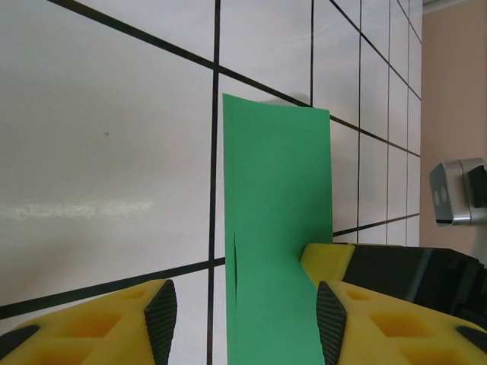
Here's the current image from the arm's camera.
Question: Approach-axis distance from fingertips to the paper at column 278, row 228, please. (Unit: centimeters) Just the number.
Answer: 9.2

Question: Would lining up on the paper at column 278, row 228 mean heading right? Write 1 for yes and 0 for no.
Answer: 1

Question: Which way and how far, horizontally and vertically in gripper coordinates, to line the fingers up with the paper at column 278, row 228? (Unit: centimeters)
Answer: 2.1 right, then 3.9 down

